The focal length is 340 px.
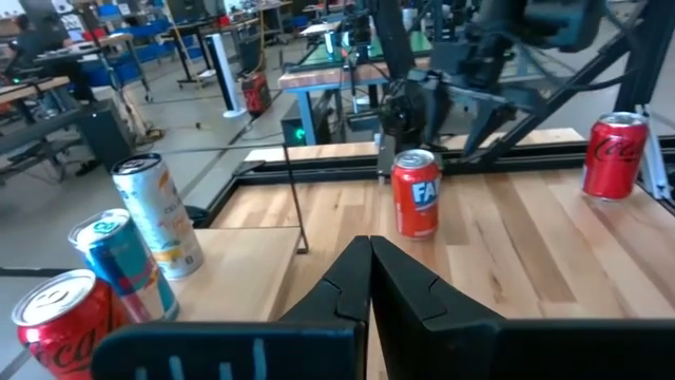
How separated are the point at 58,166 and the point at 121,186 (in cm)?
412.2

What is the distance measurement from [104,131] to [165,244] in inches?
139.51

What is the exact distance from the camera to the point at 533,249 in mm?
469

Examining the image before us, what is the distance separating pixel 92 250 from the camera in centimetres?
30.2

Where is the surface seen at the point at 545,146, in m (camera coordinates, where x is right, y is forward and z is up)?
(0.408, 0.671, 0.094)

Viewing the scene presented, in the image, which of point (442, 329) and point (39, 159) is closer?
point (442, 329)

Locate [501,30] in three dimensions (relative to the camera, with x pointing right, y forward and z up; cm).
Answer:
(19.0, 39.8, 19.2)

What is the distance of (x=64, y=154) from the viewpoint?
3745mm

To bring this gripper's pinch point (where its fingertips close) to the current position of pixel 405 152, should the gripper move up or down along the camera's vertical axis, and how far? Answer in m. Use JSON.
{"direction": "up", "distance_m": 0.078}

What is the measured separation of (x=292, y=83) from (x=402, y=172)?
1431 millimetres

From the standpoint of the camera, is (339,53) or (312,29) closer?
(339,53)

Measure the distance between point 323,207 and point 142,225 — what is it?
0.309 meters

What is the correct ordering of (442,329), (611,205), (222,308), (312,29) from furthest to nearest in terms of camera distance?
(312,29), (611,205), (222,308), (442,329)

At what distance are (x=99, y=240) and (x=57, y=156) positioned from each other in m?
4.514

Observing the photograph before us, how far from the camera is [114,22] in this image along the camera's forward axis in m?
4.506

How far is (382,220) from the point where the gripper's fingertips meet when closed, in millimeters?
471

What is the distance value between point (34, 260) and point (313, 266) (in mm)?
2652

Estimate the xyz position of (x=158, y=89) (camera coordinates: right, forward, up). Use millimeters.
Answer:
(-2883, 5406, 1663)

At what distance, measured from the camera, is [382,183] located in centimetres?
67.5

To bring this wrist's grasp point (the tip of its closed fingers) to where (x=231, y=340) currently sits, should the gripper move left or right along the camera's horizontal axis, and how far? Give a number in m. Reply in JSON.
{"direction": "left", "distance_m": 0.021}

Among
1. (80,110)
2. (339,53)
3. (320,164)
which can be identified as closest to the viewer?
(320,164)

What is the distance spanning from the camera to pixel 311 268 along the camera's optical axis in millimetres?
499

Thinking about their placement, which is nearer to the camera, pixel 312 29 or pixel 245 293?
pixel 245 293

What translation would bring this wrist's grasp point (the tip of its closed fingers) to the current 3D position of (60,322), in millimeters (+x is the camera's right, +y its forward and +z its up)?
(-215, 139, -75)

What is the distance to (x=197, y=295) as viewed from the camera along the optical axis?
1.370 feet

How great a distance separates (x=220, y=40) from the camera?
419.7 cm

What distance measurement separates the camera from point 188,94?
535.7 centimetres
